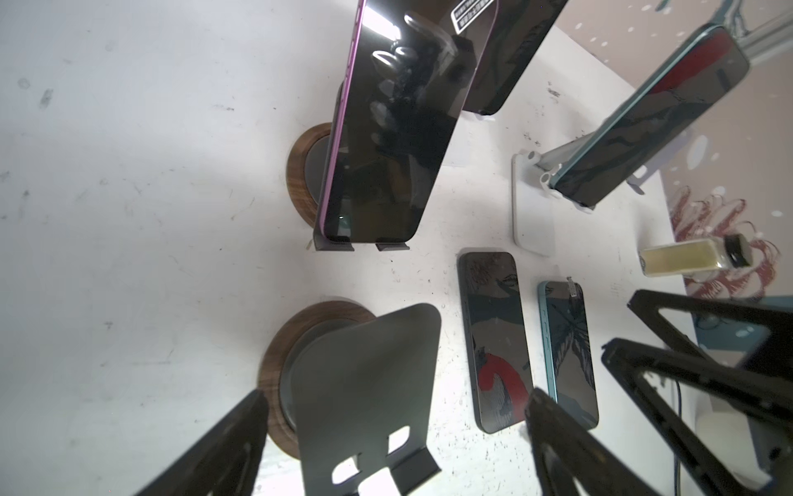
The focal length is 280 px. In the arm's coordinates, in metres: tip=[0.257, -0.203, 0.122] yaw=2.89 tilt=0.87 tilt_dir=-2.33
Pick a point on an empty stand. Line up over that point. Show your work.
Empty stand: pixel (364, 386)
Going straight down, the gripper lands at: (366, 386)
Gap right in the image: about 0.000 m
Gap up in the image: about 0.000 m
Image right, in the arm's axes = (cos(yaw), sin(yaw)) = (cos(2.89), sin(2.89)) = (-0.969, 0.249)
Image up, in the arm's axes = (-sin(yaw), cos(yaw)) = (-0.249, -0.969)
Move = gap right * image right + gap up * image up = 0.000 * (-0.969, 0.249) + 0.000 * (-0.249, -0.969) = (0.000, 0.000) m
Goal = tip + move = (0.257, -0.203) + (0.000, 0.000) = (0.257, -0.203) m
Length of the move = sqrt(0.000^2 + 0.000^2) = 0.000 m
Lined up to begin with (within 0.02 m)? 0.000 < 0.02, so yes
